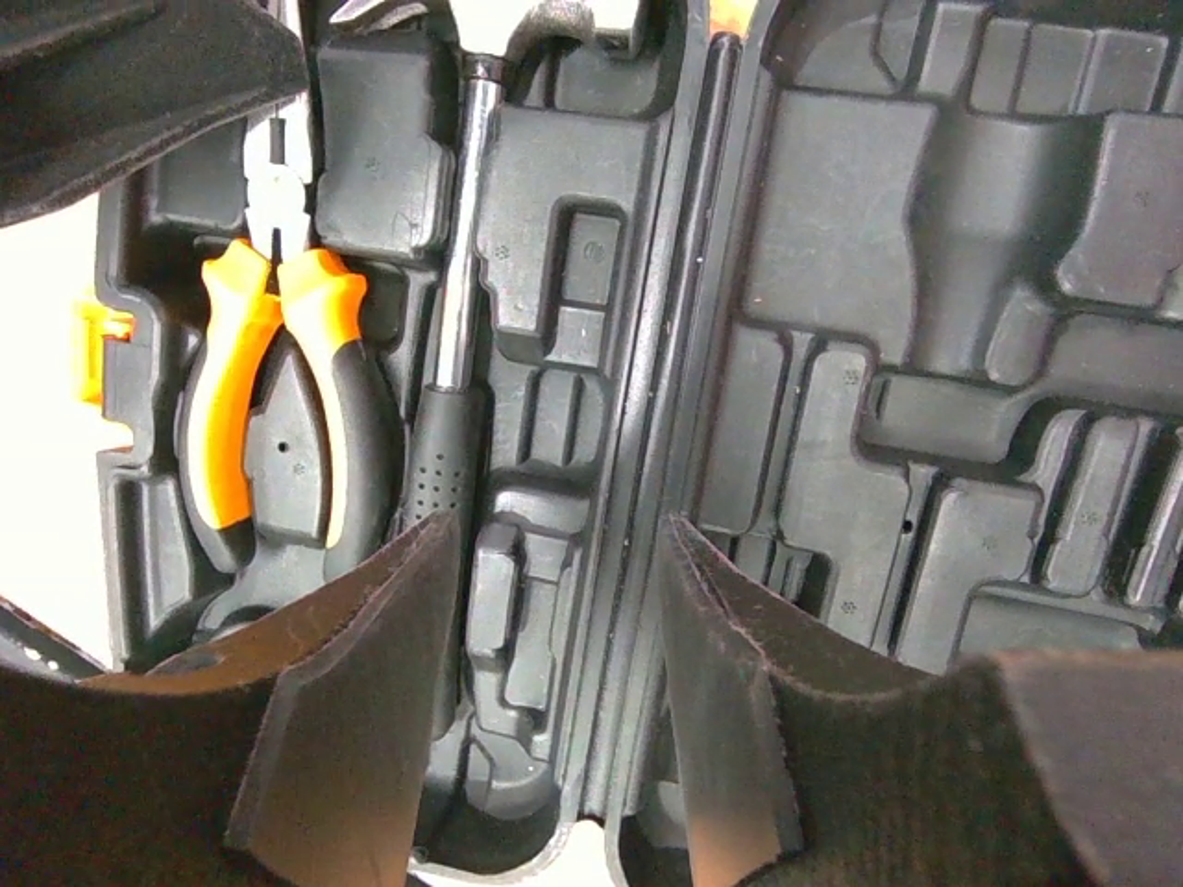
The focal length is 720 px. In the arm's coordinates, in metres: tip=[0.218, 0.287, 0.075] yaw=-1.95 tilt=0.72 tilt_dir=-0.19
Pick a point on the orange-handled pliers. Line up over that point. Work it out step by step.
Orange-handled pliers: pixel (318, 303)
Spot straight below the gripper: (584, 492)
Gap right in the image ≈ -0.066 m
Gap up in the image ≈ 0.048 m
Image right, in the arm's axes = (cos(yaw), sin(yaw)) = (cos(-1.95), sin(-1.95)) = (-0.370, -0.929)
Image up, in the arm's axes = (-sin(yaw), cos(yaw)) = (0.929, -0.370)
Move = gap right * image right + gap up * image up = -0.066 * (-0.370, -0.929) + 0.048 * (0.929, -0.370) = (0.069, 0.044) m
New position = tip + move = (0.218, 0.287) + (0.069, 0.044) = (0.287, 0.331) m
Distance to move = sqrt(0.069^2 + 0.044^2) = 0.082 m
Lined up before moving (within 0.02 m)? 0.082 >= 0.02, so no
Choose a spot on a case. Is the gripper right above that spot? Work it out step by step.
Case: pixel (832, 276)
Spot straight below the gripper: (584, 492)
Gap right in the image ≈ 0.059 m
Gap up in the image ≈ 0.055 m
Image right, in the arm's axes = (cos(yaw), sin(yaw)) = (cos(-1.95), sin(-1.95)) = (-0.370, -0.929)
Image up, in the arm's axes = (-sin(yaw), cos(yaw)) = (0.929, -0.370)
Move = gap right * image right + gap up * image up = 0.059 * (-0.370, -0.929) + 0.055 * (0.929, -0.370) = (0.029, -0.075) m
New position = tip + move = (0.218, 0.287) + (0.029, -0.075) = (0.247, 0.212) m
Distance to move = sqrt(0.029^2 + (-0.075)^2) = 0.080 m
Lined up (within 0.02 m)? 0.080 >= 0.02, so no
